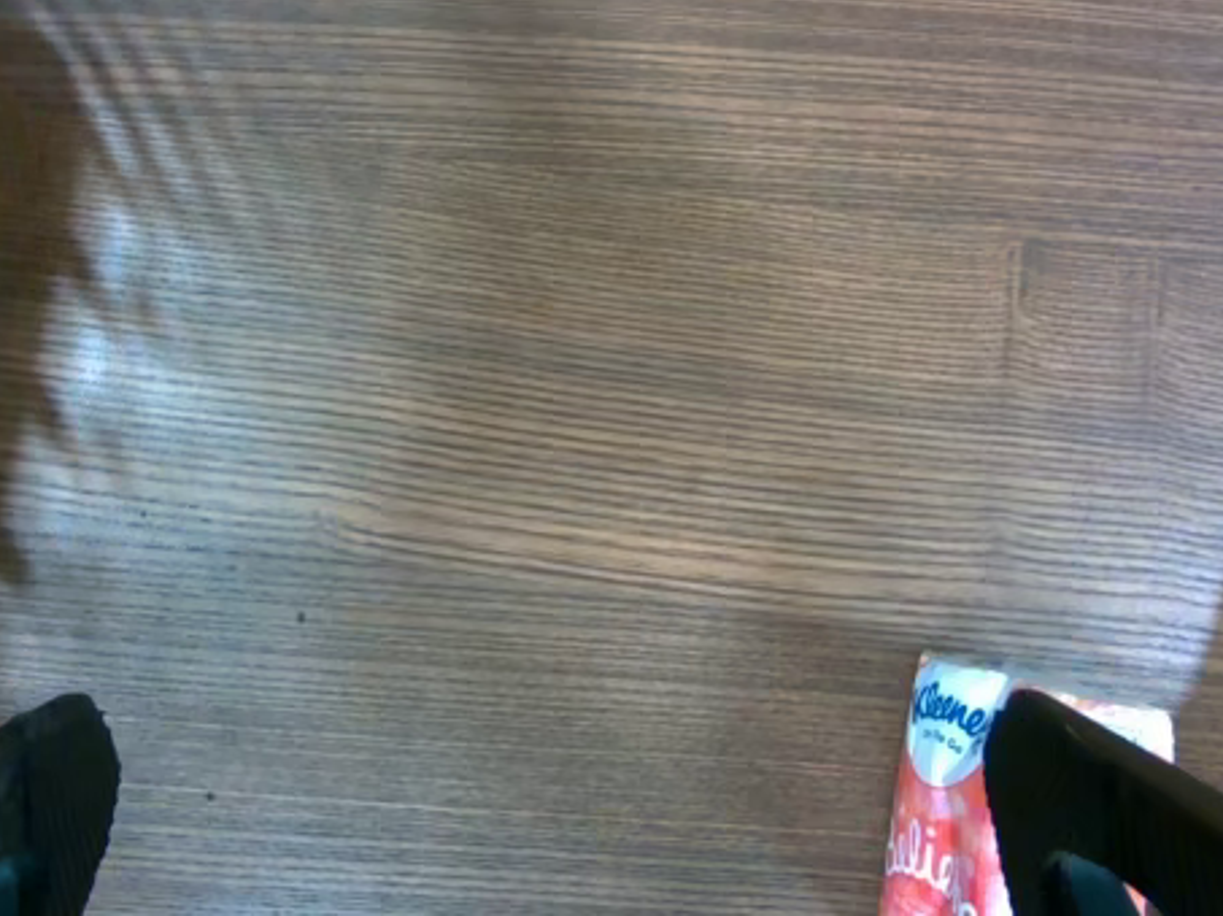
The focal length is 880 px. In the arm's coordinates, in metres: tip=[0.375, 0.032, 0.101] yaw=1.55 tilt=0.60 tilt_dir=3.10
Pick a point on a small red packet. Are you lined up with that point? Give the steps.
Small red packet: pixel (940, 857)
Where the gripper would land if it went straight down: (548, 644)
Gap right in the picture ≈ 0.079 m
Gap up in the picture ≈ -0.038 m
Picture right, in the arm's axes = (cos(yaw), sin(yaw)) = (cos(1.55), sin(1.55)) = (0.021, 1.000)
Picture up, in the arm's axes = (-sin(yaw), cos(yaw)) = (-1.000, 0.021)
Move = gap right × picture right + gap up × picture up = 0.079 × (0.021, 1.000) + (-0.038) × (-1.000, 0.021) = (0.040, 0.078) m
Target = tip + move = (0.375, 0.032) + (0.040, 0.078) = (0.415, 0.110) m
Distance to move = √(0.040² + 0.078²) = 0.088 m
Lined up (within 0.02 m)? 0.088 ≥ 0.02, so no
